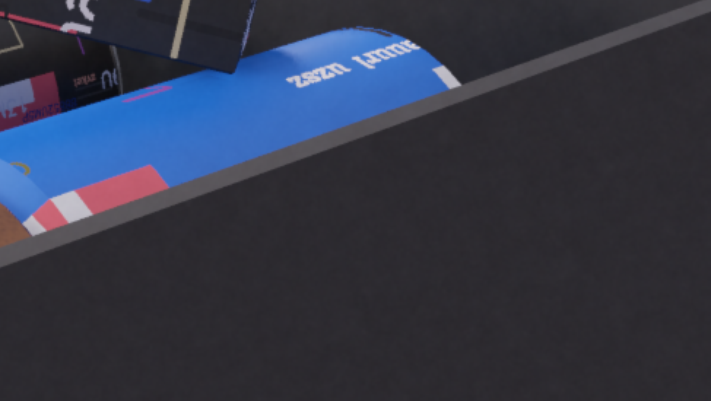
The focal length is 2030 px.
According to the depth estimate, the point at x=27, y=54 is 0.547 metres from the camera.
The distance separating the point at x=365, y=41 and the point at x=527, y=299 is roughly 0.101 metres.
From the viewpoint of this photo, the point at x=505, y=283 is 0.409 metres away.
